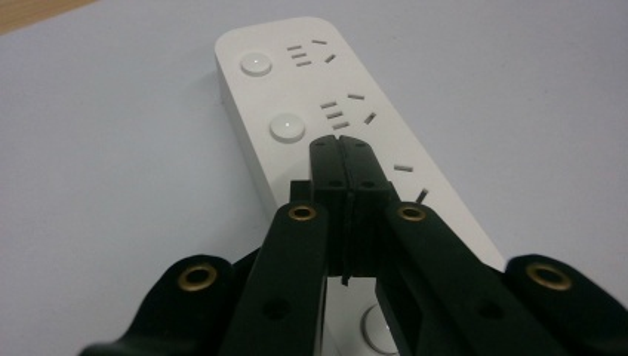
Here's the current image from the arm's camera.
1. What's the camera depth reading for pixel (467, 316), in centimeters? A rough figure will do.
5 cm
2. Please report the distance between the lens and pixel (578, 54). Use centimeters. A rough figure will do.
23 cm
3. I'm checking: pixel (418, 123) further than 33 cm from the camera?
no
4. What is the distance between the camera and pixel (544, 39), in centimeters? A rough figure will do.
24 cm
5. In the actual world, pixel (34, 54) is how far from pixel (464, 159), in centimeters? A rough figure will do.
27 cm
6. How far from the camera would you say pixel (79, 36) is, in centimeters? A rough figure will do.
21 cm
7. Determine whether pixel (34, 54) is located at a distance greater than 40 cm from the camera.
no
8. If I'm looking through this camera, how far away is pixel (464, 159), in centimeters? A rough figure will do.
18 cm
